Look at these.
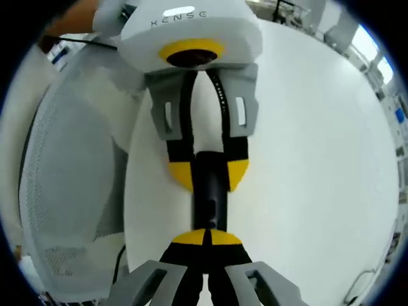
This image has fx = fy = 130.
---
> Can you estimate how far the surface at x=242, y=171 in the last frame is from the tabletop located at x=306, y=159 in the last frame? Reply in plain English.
Roughly 117mm in a straight line.
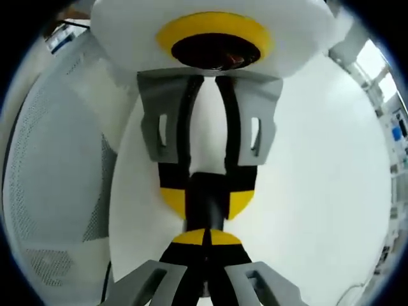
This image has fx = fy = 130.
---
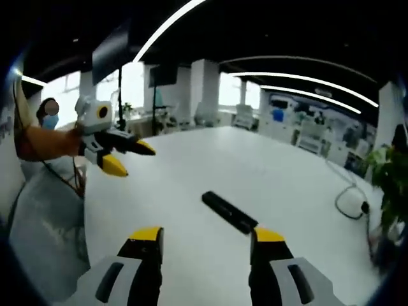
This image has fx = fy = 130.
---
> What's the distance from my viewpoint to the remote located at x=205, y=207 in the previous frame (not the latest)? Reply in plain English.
Looks like 125mm.
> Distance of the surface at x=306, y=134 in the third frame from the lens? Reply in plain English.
1980mm.
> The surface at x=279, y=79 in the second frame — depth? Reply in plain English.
It's about 61mm away.
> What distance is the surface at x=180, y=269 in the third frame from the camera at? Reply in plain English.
Around 165mm.
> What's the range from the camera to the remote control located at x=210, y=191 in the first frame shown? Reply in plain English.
The depth is 147mm.
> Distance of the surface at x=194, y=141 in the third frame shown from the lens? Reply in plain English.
767mm.
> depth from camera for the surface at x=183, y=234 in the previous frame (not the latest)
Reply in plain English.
90mm, roughly.
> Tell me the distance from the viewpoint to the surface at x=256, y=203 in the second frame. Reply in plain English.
Roughly 142mm from the viewpoint.
